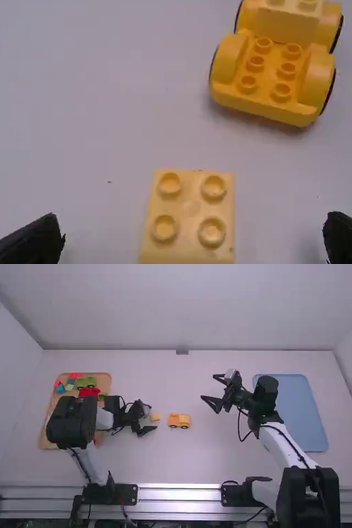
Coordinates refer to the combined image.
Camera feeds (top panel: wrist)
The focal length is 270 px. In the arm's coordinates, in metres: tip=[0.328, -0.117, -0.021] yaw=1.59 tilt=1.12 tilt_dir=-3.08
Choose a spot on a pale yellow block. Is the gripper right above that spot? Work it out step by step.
Pale yellow block: at (290, 12)
Spot straight below the gripper: (193, 228)
Error right in the image ≈ 0.052 m
Error up in the image ≈ 0.101 m
Image right, in the arm's axes = (cos(yaw), sin(yaw)) = (cos(1.59), sin(1.59)) = (-0.019, 1.000)
Image up, in the arm's axes = (-sin(yaw), cos(yaw)) = (-1.000, -0.019)
Move = error right × image right + error up × image up = 0.052 × (-0.019, 1.000) + 0.101 × (-1.000, -0.019) = (-0.102, 0.050) m
Goal = tip + move = (0.328, -0.117) + (-0.102, 0.050) = (0.226, -0.067) m
Distance to move = √((-0.102)² + 0.050²) = 0.114 m
Lined up (within 0.02 m)? 0.114 ≥ 0.02, so no
